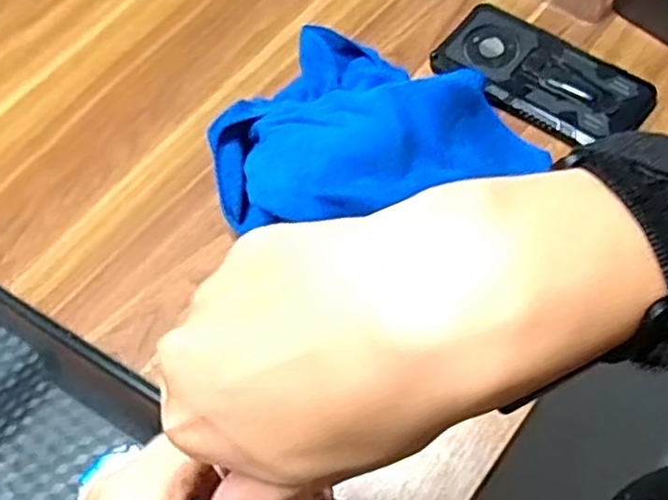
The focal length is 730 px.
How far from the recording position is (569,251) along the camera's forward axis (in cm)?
16.9

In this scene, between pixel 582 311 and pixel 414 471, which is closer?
pixel 582 311

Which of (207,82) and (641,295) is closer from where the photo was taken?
(641,295)

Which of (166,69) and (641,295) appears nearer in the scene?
(641,295)

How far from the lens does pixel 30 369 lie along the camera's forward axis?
45.7cm

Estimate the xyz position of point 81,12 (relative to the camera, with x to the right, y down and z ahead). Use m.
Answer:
(-0.208, -0.200, 0.675)

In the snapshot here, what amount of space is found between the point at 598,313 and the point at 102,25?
59.2 centimetres

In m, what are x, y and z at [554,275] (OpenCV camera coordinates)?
(0.052, 0.006, 0.166)

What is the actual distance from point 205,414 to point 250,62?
17.98 inches

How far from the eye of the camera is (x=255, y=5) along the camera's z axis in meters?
0.650

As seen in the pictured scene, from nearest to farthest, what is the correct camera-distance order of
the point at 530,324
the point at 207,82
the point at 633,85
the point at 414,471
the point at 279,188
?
the point at 530,324 → the point at 414,471 → the point at 279,188 → the point at 633,85 → the point at 207,82

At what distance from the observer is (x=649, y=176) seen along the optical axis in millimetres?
176

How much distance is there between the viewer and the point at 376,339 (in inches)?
6.74

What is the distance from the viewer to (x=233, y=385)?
0.651 feet

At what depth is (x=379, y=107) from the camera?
48.4cm

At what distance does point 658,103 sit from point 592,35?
8.7 centimetres

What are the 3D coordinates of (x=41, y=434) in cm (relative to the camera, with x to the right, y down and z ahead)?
(-15.7, 10.3, 42.6)

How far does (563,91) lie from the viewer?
54.0 cm

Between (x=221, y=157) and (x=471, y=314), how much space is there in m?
0.384

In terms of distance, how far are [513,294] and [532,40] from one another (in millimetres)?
457

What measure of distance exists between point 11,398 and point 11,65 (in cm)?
32.7

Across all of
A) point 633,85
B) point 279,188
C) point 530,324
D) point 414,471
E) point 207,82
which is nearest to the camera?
point 530,324

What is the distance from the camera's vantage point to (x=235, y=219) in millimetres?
525
